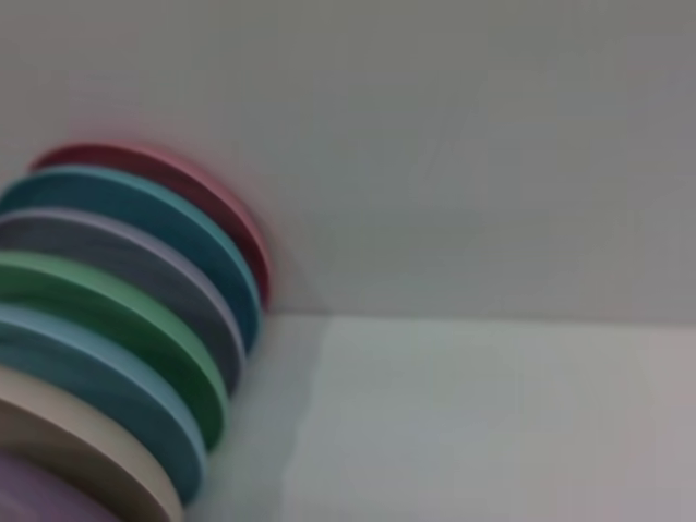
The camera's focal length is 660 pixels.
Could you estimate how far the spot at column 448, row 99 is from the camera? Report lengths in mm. About 350 mm.
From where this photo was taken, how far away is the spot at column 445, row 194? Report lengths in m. About 0.398 m.
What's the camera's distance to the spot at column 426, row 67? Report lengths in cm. About 33.7 cm.
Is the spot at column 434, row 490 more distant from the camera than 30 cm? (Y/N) Y.
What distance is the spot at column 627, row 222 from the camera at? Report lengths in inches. About 15.6 in.
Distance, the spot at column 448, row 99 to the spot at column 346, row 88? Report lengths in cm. About 5.5 cm.
